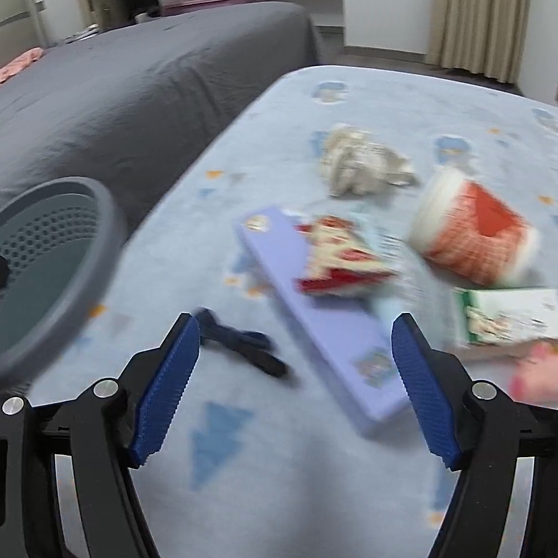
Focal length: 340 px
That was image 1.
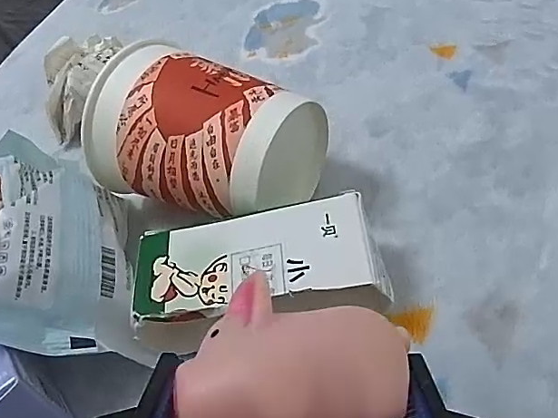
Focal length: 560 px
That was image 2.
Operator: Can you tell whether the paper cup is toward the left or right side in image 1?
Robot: Right.
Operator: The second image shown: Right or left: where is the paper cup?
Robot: Left.
